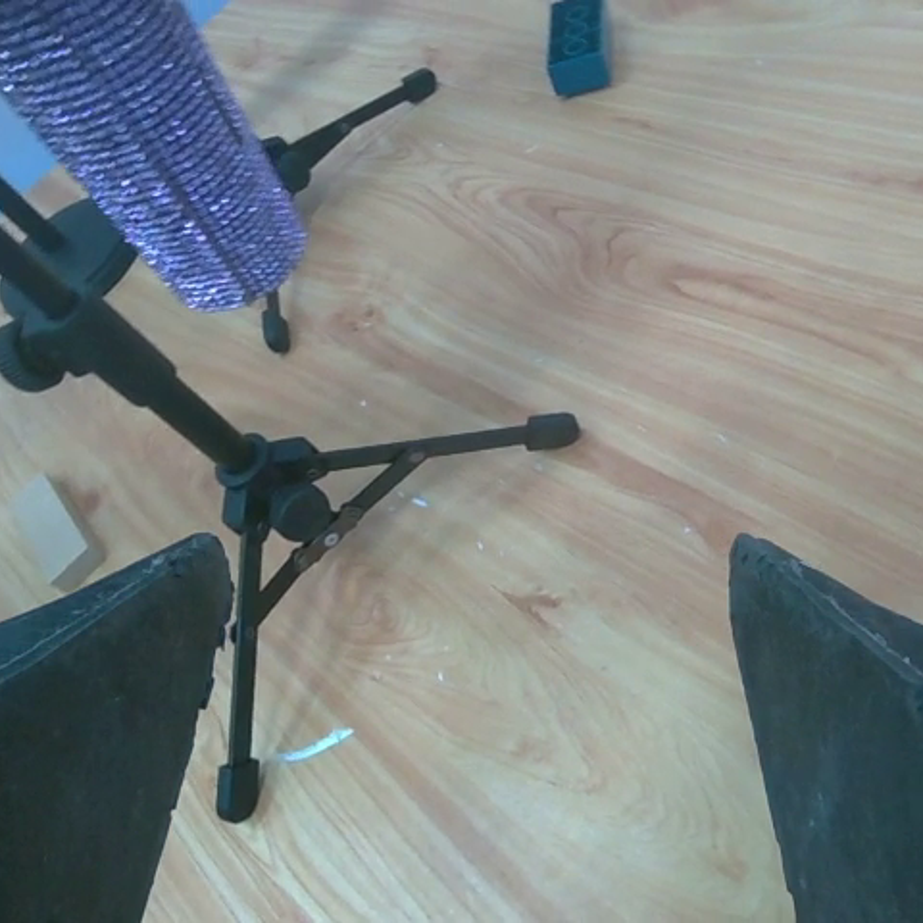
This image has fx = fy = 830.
### How far does the hand have to reach forward to get level with the wooden block at pixel 60,539?
14.7 cm

### How far is the fingertip position from the purple glitter microphone at pixel 100,68?
10.9 cm

### How far forward of the tool tip is the small blue block at pixel 575,56, along the tool axis?
37.3 cm

### Does reaching the wooden block at pixel 60,539 mean moving the hand left or right?
left

